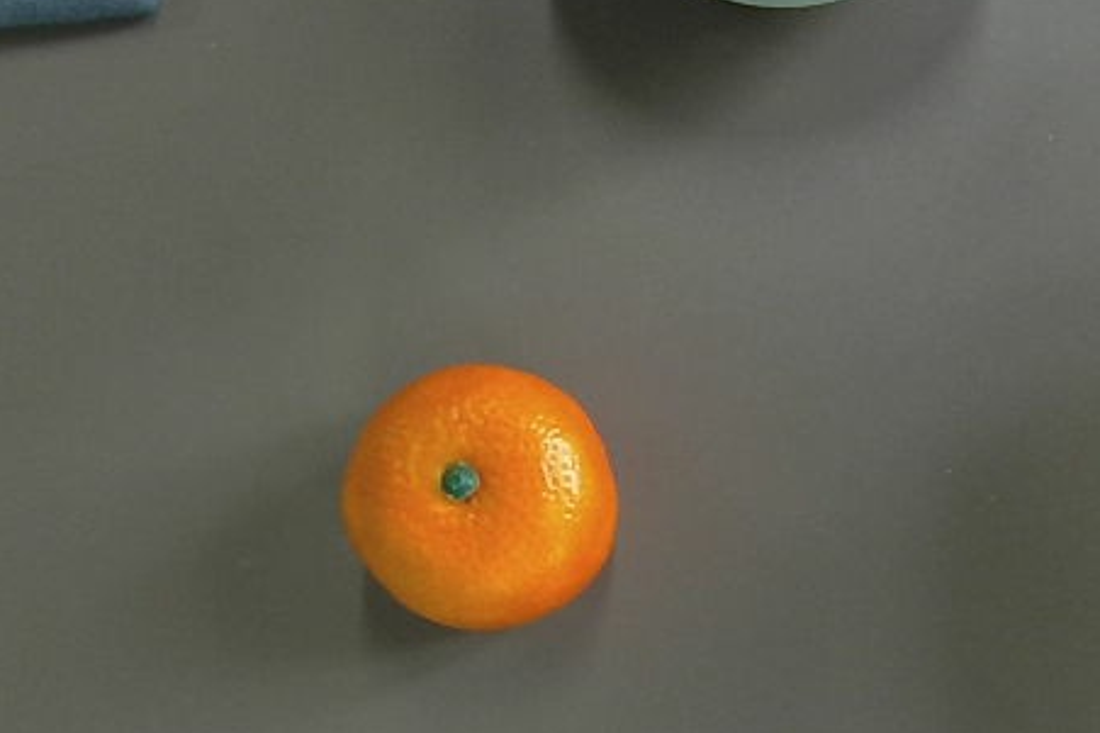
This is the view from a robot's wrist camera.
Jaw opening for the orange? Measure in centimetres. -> Just about 6.8 cm.
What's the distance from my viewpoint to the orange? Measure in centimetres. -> That's 28.1 cm.
